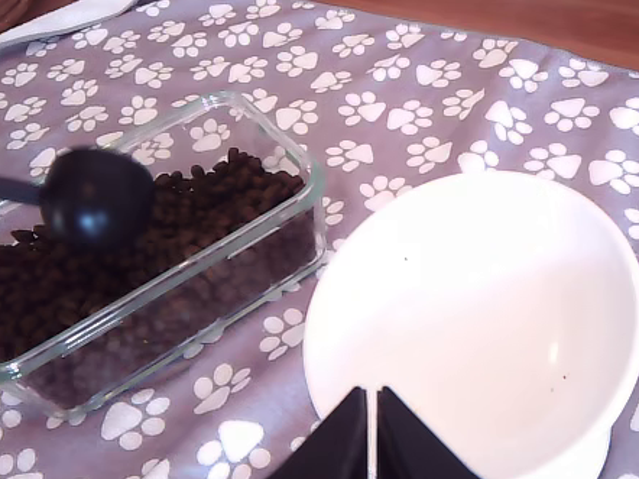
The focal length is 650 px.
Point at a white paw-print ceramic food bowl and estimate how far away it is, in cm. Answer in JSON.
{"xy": [482, 311], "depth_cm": 27.7}
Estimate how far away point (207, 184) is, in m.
0.360
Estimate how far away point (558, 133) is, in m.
0.408
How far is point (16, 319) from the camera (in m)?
0.307
